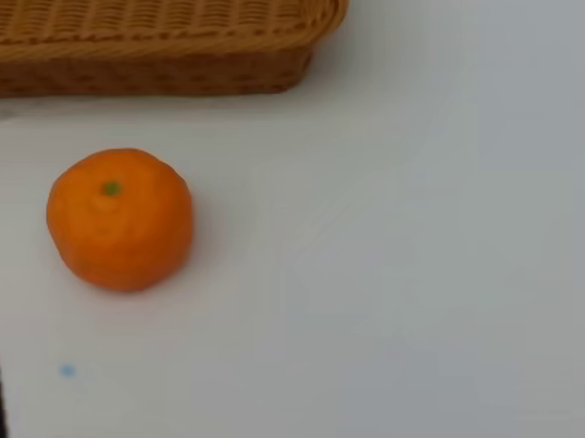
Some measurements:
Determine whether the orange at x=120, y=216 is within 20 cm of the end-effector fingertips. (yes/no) no
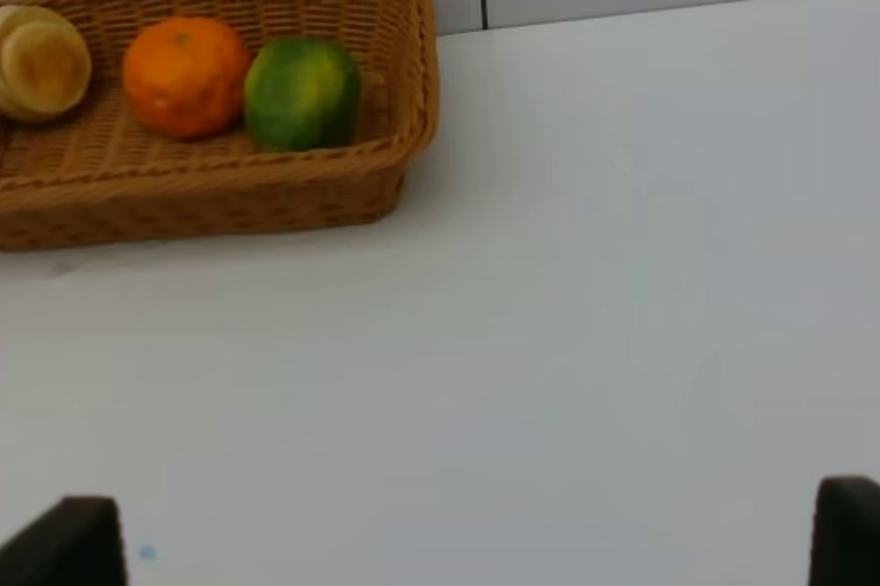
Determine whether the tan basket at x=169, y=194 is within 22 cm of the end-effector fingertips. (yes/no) no
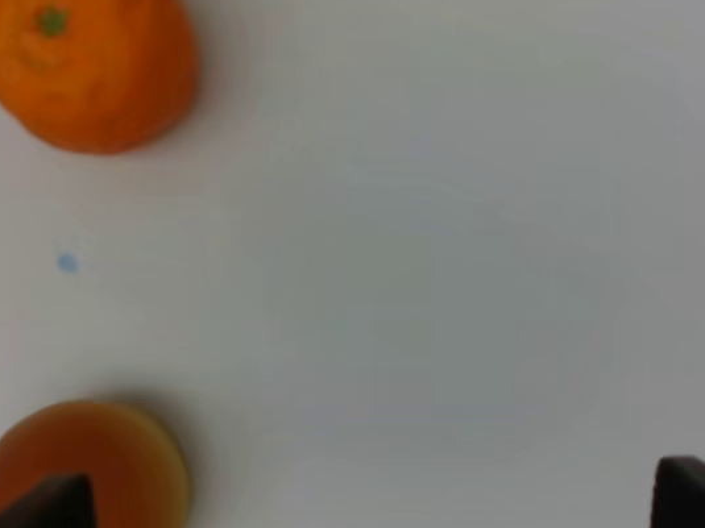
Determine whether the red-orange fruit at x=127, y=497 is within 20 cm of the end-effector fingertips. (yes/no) yes
